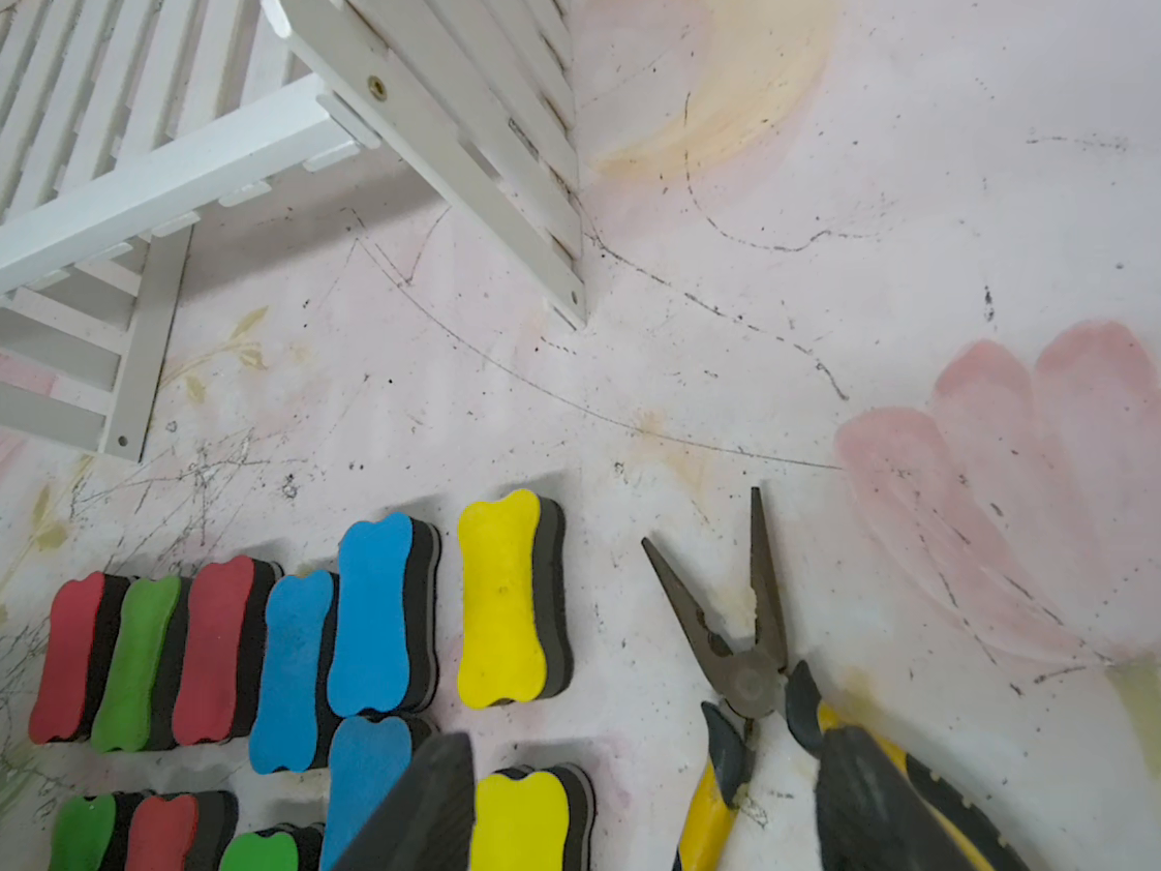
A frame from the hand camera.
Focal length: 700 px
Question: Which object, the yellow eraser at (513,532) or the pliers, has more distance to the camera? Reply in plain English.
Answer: The yellow eraser is further.

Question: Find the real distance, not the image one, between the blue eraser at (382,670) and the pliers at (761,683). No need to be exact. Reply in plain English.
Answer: Looks like 15 cm.

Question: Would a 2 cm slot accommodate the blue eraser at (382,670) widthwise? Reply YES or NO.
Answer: NO.

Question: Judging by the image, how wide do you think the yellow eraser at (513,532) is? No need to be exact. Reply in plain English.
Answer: Close to 4 cm.

